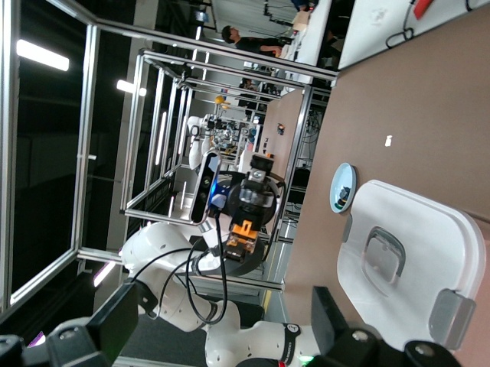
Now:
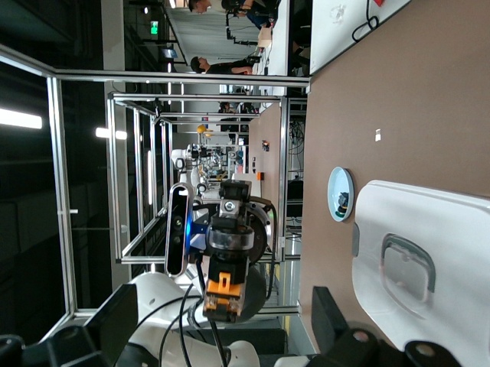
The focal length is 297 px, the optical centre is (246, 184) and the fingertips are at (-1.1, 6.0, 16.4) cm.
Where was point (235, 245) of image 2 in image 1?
[259, 202]
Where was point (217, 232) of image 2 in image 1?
[247, 190]
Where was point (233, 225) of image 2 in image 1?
[260, 187]
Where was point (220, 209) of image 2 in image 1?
[249, 175]
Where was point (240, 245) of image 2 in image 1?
[262, 203]
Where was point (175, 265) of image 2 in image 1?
[197, 215]
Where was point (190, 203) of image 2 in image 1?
[218, 168]
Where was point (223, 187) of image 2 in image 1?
[254, 159]
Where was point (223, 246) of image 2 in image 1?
[250, 201]
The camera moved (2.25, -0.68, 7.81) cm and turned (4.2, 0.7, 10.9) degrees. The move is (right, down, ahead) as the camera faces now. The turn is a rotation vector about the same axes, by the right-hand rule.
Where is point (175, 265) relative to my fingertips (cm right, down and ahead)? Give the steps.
Match in image 1: (197, 215)
Lens distortion: small
With the camera's turn undone = (197, 215) rotated by (-4.2, -0.7, -10.9) degrees = (202, 246)
Disparity in x = 202 - 175 = 27 px
Pixels from centre = 202 - 246 = -44 px
Depth = (focal length * move right - pixels from centre * move ahead) / disparity = (297 * 2.25 - (-44) * 7.81) / 27 = (668.25 - (-343.64)) / 27 = 1011.89 / 27 = 37.5 cm
Right of the camera = (x - centre x) * depth / focal length = (175 - 246) * 37.5 / 297 = -9.0 cm
Down from the camera = (y - centre y) * depth / focal length = (265 - 184) * 37.5 / 297 = 10.2 cm
From the fingertips = (right, down, depth) - fingertips = (-9.0, 10.2, 37.5) - (-1.1, 6.0, 16.4) = (-7.9, 4.2, 21.1) cm
Is that point where the fingertips would close? no
